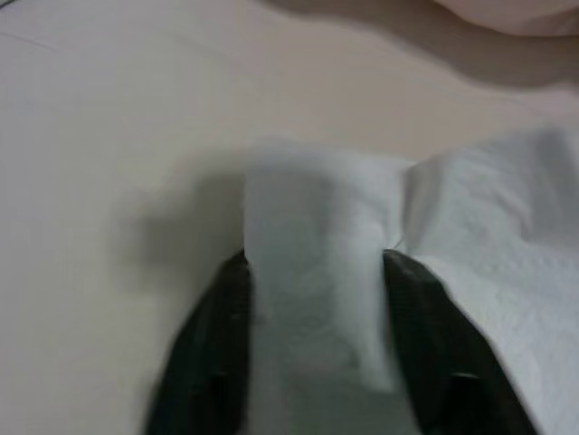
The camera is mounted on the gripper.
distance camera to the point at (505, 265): 10.4 centimetres
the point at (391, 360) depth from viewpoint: 8.4 centimetres
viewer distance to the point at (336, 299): 8.9 centimetres
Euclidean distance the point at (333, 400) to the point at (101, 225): 8.5 centimetres
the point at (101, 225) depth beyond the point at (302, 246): 2.1 centimetres
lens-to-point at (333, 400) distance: 8.7 centimetres
